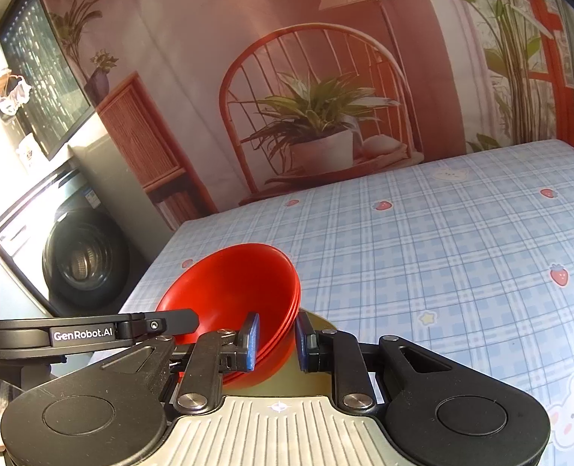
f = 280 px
From the camera's point of view, which is nearer: the spot at pixel (97, 125) or the spot at pixel (38, 251)? the spot at pixel (38, 251)
Tell me how far it is between the spot at pixel (38, 251) and the spot at pixel (189, 141). No need to be exact. 0.94 m
I'd like the distance from the camera to the spot at pixel (189, 141). No need to be exact. 0.65 m
Okay, the spot at pixel (175, 423) versus the spot at pixel (164, 290): which one's closer to the camera? the spot at pixel (175, 423)
How far is the spot at pixel (384, 100) from me, looking through this camera? No need to be exact. 0.53 m
